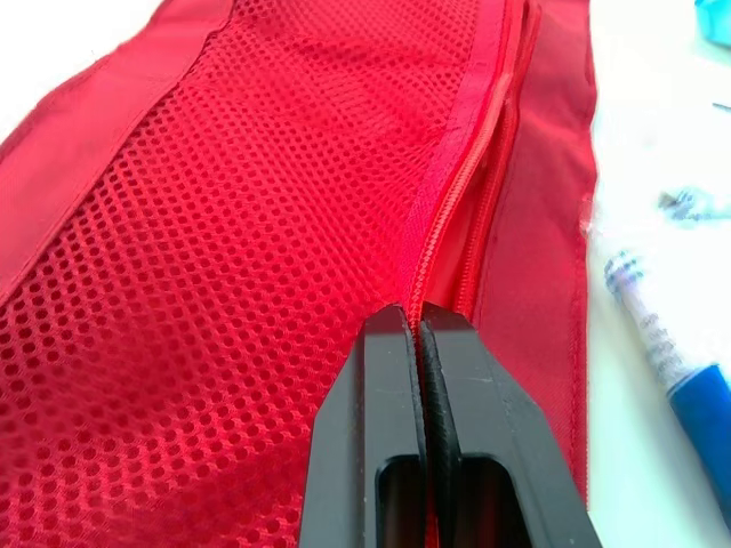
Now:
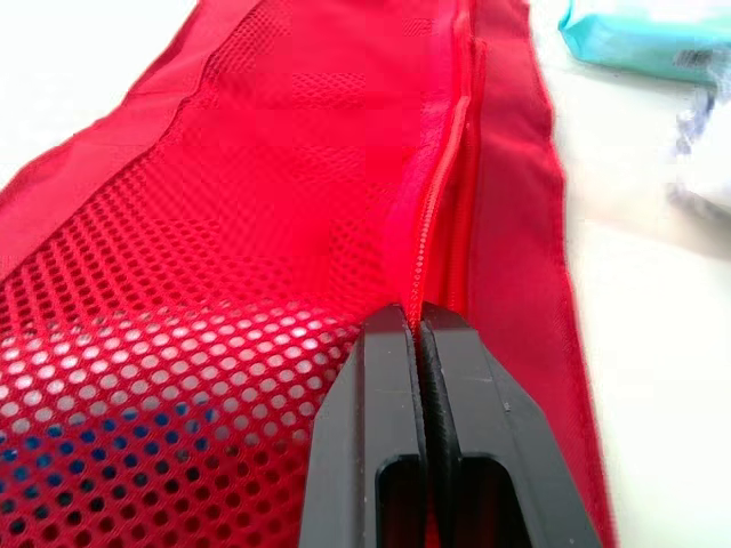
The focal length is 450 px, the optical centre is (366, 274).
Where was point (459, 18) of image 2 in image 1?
out of view
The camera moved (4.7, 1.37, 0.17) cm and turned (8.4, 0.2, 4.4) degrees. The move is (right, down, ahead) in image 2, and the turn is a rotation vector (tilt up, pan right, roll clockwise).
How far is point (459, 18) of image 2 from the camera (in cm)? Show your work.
In image 1: out of view, so can't triangulate
Depth: about 20.5 cm
